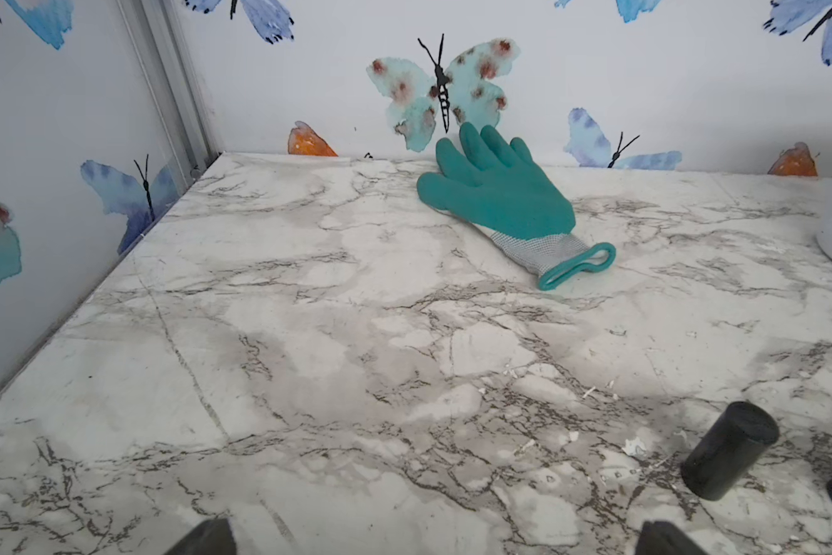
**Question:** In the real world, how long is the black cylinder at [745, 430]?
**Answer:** 0.048 meters

